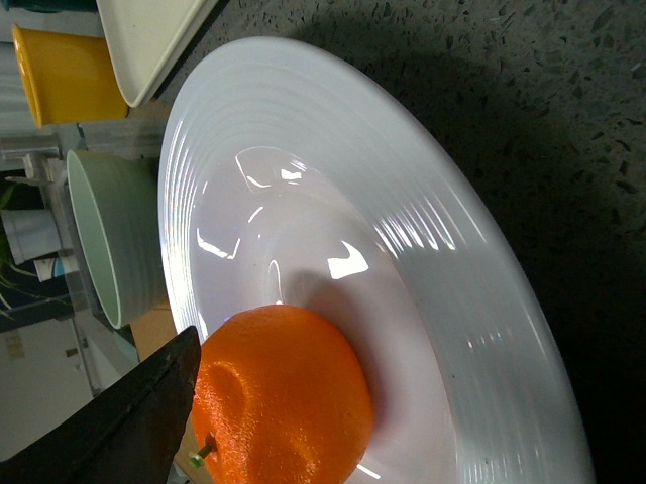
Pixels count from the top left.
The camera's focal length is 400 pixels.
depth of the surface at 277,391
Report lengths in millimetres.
124 mm
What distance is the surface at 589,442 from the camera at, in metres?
0.081 m
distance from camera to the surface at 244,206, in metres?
0.173 m
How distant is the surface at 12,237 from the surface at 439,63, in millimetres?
1562 mm
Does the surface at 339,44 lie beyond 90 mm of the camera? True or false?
true
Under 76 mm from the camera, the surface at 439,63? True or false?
false
